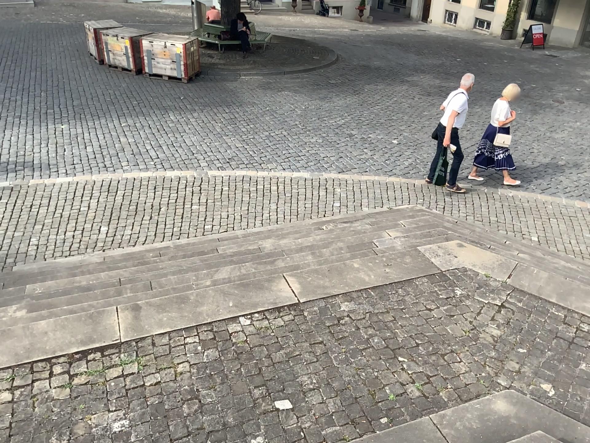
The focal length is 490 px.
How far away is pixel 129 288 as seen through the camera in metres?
4.00

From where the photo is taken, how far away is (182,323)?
124 inches

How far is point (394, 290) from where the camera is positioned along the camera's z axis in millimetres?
3564

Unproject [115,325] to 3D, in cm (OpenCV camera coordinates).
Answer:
(-112, 66, 313)

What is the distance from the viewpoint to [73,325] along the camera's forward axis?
3141 millimetres

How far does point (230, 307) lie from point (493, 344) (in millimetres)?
1726

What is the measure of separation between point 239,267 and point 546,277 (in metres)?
2.47

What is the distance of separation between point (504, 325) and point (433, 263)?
2.59ft

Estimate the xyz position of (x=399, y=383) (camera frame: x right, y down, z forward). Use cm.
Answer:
(62, 92, 281)

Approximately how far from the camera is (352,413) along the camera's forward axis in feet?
8.54

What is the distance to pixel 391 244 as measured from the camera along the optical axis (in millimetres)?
4445

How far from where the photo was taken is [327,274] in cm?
376

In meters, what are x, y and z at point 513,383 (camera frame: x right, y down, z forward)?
(1.29, 0.93, 2.81)

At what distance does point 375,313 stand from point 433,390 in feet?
2.26

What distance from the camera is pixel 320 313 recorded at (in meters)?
3.32

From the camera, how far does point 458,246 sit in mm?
4129
